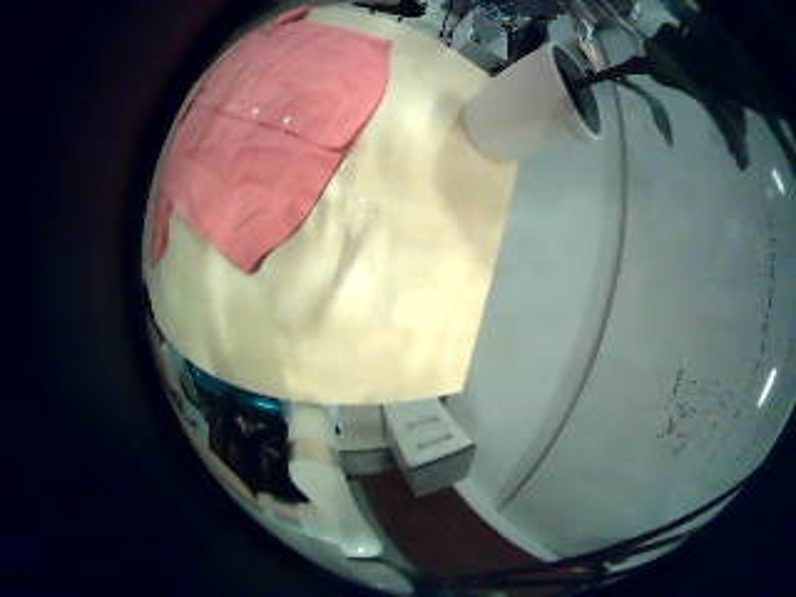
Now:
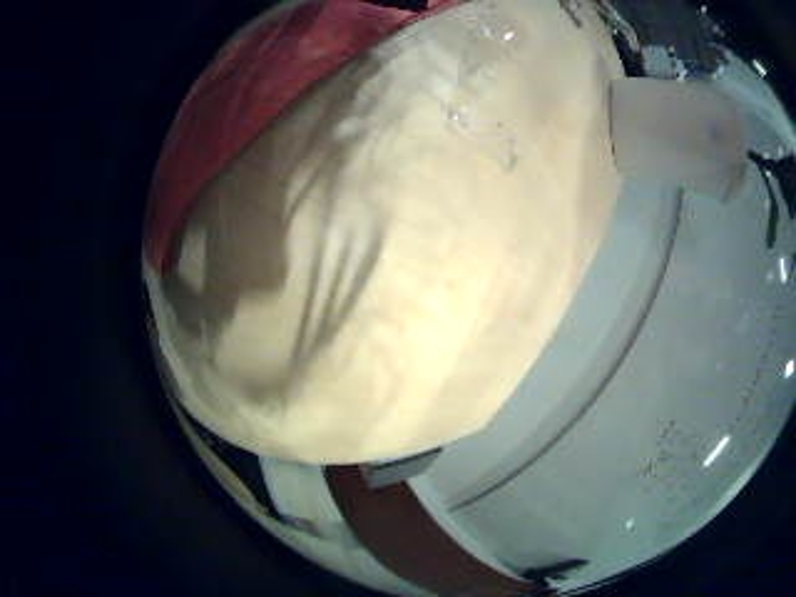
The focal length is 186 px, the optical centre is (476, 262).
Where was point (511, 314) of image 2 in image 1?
[421, 280]
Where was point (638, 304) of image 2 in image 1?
[609, 263]
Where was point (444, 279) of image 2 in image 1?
[367, 264]
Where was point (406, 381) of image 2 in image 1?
[366, 318]
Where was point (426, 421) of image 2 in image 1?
[392, 357]
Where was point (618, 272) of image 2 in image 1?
[583, 240]
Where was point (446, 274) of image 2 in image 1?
[368, 261]
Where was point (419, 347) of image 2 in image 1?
[366, 296]
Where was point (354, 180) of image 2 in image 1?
[327, 237]
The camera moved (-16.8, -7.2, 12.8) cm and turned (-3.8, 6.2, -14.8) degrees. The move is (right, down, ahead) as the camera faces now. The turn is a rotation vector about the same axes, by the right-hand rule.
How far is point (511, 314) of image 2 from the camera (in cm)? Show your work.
Match in image 1: (421, 280)
Lens distortion: small
With the camera's turn undone = (421, 280) rotated by (3.8, -6.2, 14.8) degrees = (397, 250)
Shift in x = 397 − 511 = -114 px
Pixels from centre = 397 − 476 = -79 px
Depth = (focal length × move right − pixels from centre × move ahead) / shift = (186 × (-16.8) − (-79) × 12.8) / (-114) = (-3124.8 − (-1011.2)) / (-114) = -2113.6 / (-114) = 18.5 cm
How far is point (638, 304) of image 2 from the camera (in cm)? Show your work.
Match in image 1: (609, 263)
Lens distortion: too large to triangulate
Depth ≈ 53.2 cm
